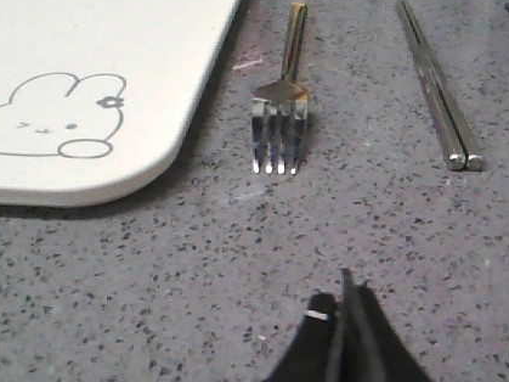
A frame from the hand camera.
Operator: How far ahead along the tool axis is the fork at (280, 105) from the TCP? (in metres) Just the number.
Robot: 0.136
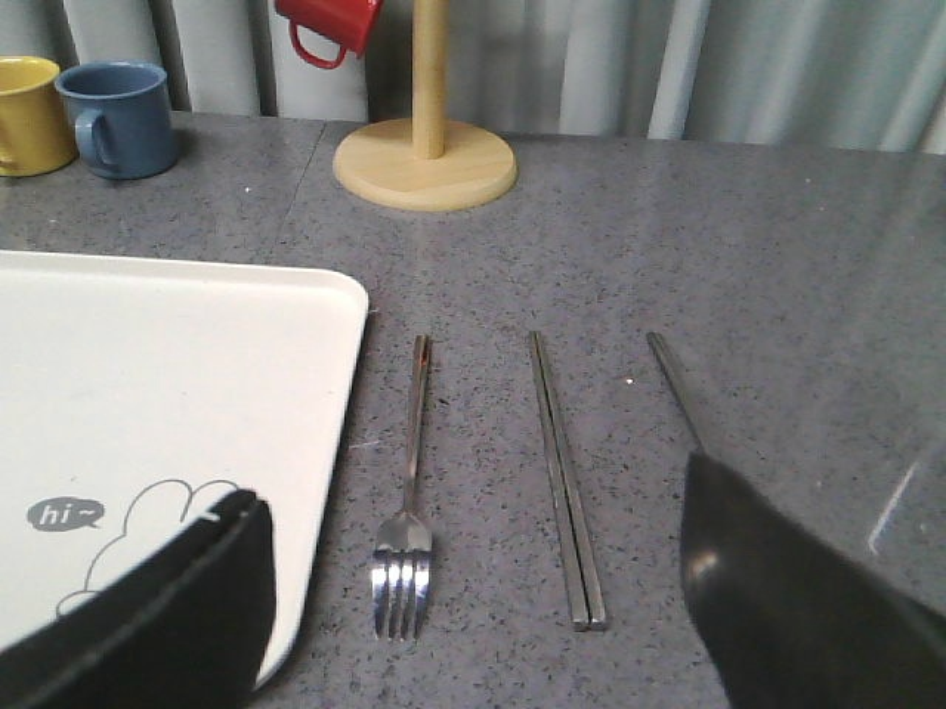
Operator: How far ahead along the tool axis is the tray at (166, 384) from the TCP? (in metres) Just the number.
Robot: 0.251
